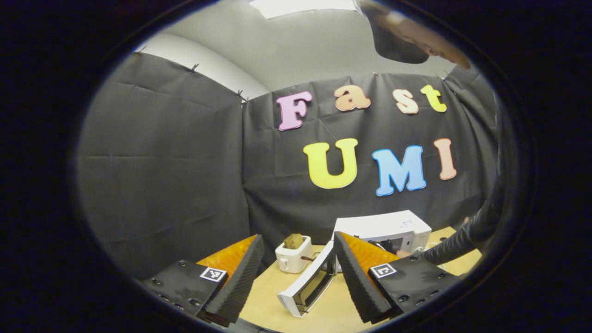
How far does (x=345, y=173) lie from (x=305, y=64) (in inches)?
89.69

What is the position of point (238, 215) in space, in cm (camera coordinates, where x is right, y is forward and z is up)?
(-40.6, 95.4, -37.4)

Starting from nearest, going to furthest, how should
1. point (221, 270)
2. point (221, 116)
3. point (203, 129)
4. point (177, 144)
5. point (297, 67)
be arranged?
point (221, 270)
point (177, 144)
point (203, 129)
point (221, 116)
point (297, 67)

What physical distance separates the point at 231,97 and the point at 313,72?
1.859 m

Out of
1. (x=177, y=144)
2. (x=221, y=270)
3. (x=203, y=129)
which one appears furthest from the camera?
(x=203, y=129)

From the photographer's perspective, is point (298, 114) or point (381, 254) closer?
point (381, 254)

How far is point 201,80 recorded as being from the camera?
0.730m

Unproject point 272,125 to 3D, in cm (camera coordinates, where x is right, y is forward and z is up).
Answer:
(-18.0, 107.3, 37.7)

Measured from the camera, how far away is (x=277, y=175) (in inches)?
39.47

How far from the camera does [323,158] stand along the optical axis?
0.924 metres

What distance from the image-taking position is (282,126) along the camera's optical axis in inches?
41.56

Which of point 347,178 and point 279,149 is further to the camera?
point 279,149

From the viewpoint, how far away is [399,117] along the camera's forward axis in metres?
0.787

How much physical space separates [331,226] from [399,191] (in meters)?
0.510

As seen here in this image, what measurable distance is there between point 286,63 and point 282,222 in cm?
260.0

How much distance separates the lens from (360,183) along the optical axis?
85.1 centimetres

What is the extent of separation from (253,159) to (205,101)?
2.038 ft

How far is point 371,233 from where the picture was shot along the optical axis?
0.501 m

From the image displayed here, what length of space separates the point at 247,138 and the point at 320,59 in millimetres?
2013

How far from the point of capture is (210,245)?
0.669m

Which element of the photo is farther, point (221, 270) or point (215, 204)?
point (215, 204)

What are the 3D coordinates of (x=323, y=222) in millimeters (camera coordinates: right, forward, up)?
(179, 885, -392)

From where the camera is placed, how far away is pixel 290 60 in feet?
5.892
